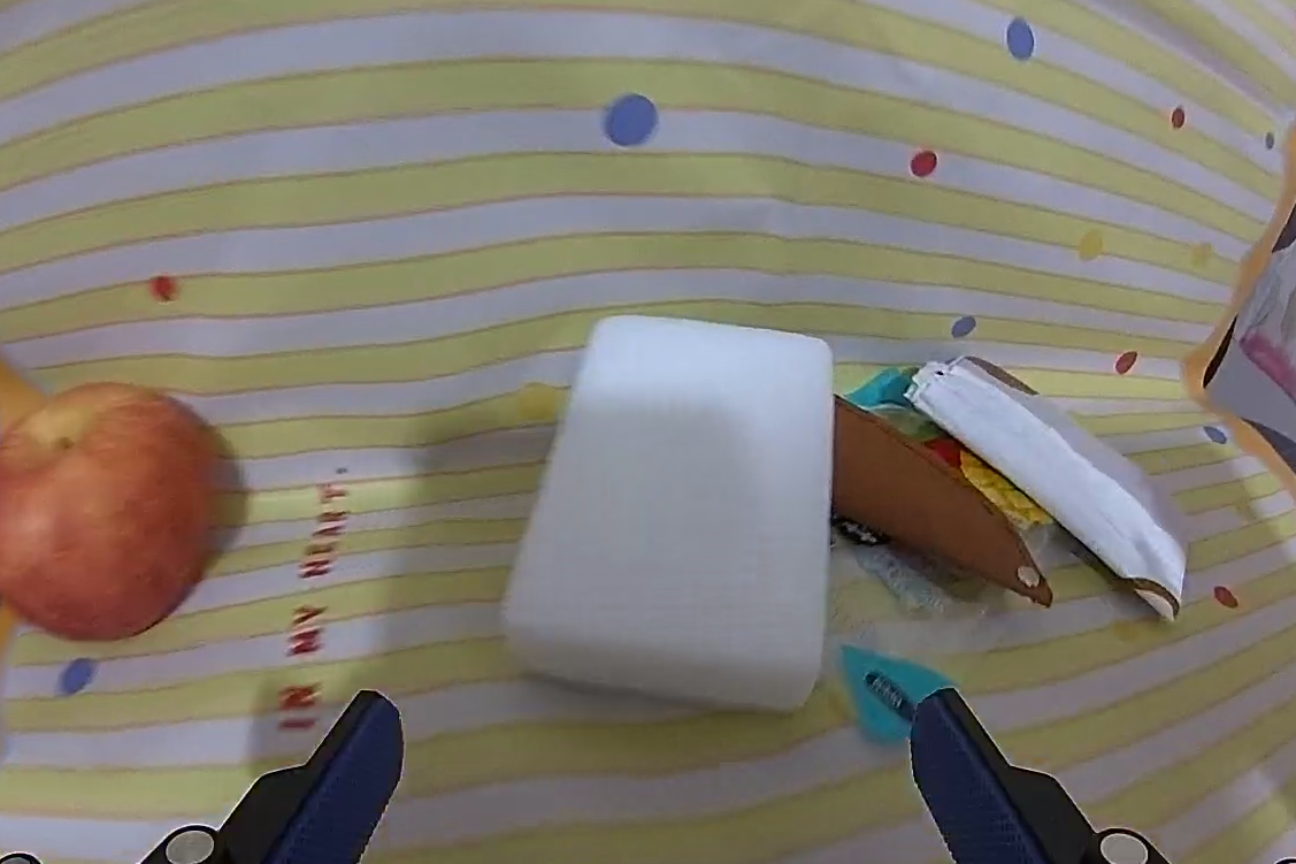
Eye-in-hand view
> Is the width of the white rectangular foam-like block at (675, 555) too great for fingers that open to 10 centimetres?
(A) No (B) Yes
A
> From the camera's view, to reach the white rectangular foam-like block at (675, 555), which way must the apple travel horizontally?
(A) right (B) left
A
